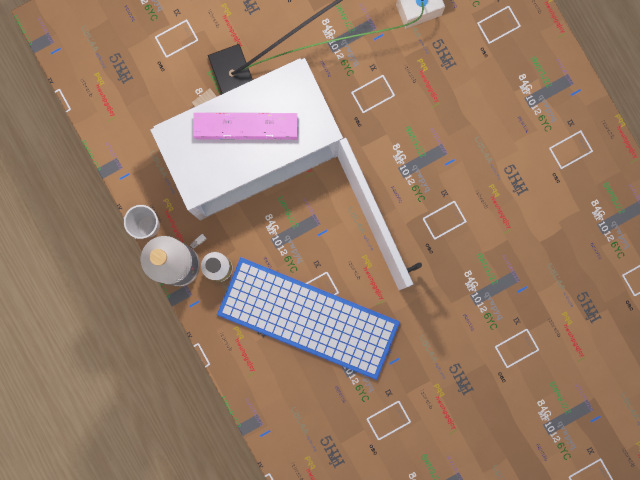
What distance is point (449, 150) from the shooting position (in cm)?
239.4

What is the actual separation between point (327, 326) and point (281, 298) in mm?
111

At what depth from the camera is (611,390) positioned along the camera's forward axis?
7.739 feet

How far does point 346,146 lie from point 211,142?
0.846 feet

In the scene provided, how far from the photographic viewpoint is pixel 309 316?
7.729ft

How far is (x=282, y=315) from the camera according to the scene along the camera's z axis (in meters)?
2.35

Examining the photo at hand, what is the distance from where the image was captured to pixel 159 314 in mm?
2990

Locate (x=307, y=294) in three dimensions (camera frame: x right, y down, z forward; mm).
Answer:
(-26, 113, 2359)

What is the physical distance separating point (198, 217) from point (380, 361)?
478mm

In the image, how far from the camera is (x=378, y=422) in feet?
7.72

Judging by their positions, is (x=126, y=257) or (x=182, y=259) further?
(x=126, y=257)

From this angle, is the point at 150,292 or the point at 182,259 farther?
the point at 150,292

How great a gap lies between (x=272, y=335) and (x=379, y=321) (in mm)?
223

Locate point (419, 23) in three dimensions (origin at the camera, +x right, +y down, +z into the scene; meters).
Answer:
(0.211, -0.459, 2.409)

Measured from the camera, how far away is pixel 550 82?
2.40m

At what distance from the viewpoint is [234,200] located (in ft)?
7.78

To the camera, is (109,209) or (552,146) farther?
(109,209)

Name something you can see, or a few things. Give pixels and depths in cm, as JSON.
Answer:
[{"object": "cup", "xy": [141, 222], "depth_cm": 238.0}]
